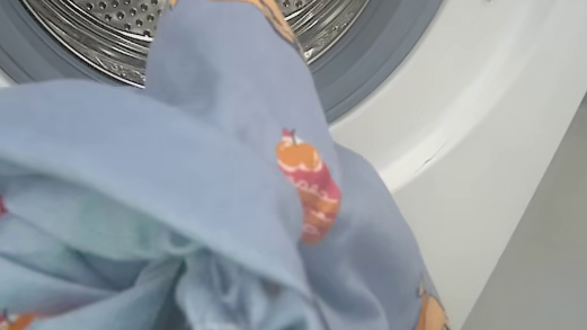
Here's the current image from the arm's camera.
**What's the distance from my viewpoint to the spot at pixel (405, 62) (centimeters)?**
about 39.9 centimeters

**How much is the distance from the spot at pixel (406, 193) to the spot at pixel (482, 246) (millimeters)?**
about 106 millimeters

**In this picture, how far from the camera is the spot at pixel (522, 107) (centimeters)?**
about 41.7 centimeters

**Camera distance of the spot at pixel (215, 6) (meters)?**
about 0.109 meters

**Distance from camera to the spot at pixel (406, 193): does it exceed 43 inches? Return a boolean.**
false

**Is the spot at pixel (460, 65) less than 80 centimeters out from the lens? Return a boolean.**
true

